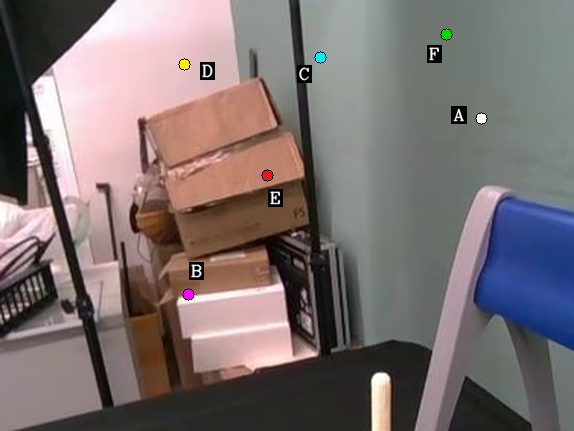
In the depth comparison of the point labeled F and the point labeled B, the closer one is the point labeled F.
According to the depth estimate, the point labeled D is 2.58 metres from the camera.
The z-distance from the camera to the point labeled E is 1.77 metres.
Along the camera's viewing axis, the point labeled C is 1.71 metres out.
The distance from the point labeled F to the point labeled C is 0.65 metres.
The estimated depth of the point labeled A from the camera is 1.03 metres.
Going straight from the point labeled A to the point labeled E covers 0.84 metres.
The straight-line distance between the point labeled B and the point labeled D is 1.19 metres.
